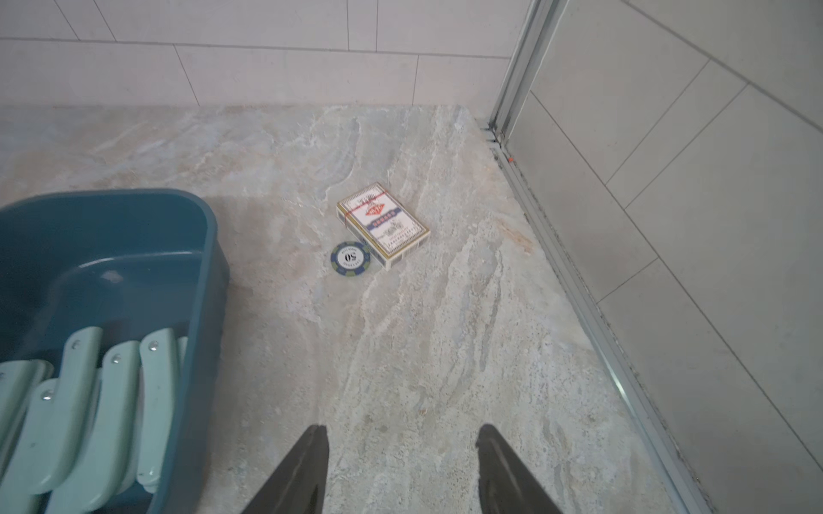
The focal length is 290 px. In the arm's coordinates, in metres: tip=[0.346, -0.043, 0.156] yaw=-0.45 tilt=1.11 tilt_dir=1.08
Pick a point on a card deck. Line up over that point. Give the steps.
Card deck: at (383, 223)
Going straight down, the gripper lands at: (385, 471)
Gap right in the picture ≈ -0.011 m
Gap up in the picture ≈ 0.201 m
Picture right, in the arm's axes = (cos(yaw), sin(yaw)) = (cos(-0.45), sin(-0.45)) = (0.900, -0.435)
Picture up, in the arm's axes = (-sin(yaw), cos(yaw)) = (0.435, 0.900)
Move = gap right × picture right + gap up × picture up = -0.011 × (0.900, -0.435) + 0.201 × (0.435, 0.900) = (0.078, 0.186) m
Target = tip + move = (0.346, -0.043) + (0.078, 0.186) = (0.424, 0.143) m
Length of the move = √(0.078² + 0.186²) = 0.202 m
Already lined up (within 0.02 m)? 0.202 ≥ 0.02, so no
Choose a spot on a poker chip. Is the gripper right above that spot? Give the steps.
Poker chip: at (350, 257)
Going straight down, the gripper lands at: (385, 471)
Gap right in the picture ≈ -0.043 m
Gap up in the picture ≈ 0.170 m
Picture right, in the arm's axes = (cos(yaw), sin(yaw)) = (cos(-0.45), sin(-0.45)) = (0.900, -0.435)
Picture up, in the arm's axes = (-sin(yaw), cos(yaw)) = (0.435, 0.900)
Move = gap right × picture right + gap up × picture up = -0.043 × (0.900, -0.435) + 0.170 × (0.435, 0.900) = (0.035, 0.172) m
Target = tip + move = (0.346, -0.043) + (0.035, 0.172) = (0.381, 0.129) m
Length of the move = √(0.035² + 0.172²) = 0.176 m
Lined up (within 0.02 m)? 0.176 ≥ 0.02, so no
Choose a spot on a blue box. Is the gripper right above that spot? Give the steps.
Blue box: at (210, 231)
Going straight down, the gripper lands at: (385, 471)
Gap right in the picture ≈ -0.143 m
Gap up in the picture ≈ 0.137 m
Picture right, in the arm's axes = (cos(yaw), sin(yaw)) = (cos(-0.45), sin(-0.45)) = (0.900, -0.435)
Picture up, in the arm's axes = (-sin(yaw), cos(yaw)) = (0.435, 0.900)
Move = gap right × picture right + gap up × picture up = -0.143 × (0.900, -0.435) + 0.137 × (0.435, 0.900) = (-0.069, 0.186) m
Target = tip + move = (0.346, -0.043) + (-0.069, 0.186) = (0.277, 0.143) m
Length of the move = √((-0.069)² + 0.186²) = 0.198 m
Lined up (within 0.02 m)? 0.198 ≥ 0.02, so no
